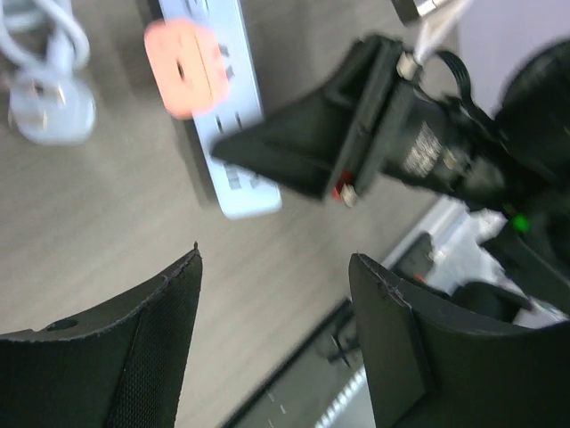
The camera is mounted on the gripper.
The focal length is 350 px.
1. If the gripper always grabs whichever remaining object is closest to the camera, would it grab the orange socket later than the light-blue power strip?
no
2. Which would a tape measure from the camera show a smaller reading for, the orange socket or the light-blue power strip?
the orange socket
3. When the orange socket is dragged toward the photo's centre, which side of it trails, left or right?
left
